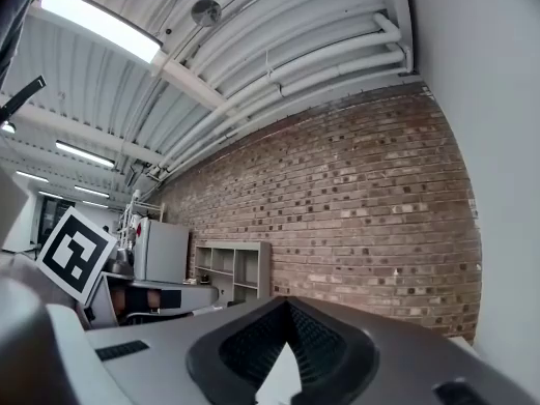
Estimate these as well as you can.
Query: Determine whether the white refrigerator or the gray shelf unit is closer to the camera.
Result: The gray shelf unit
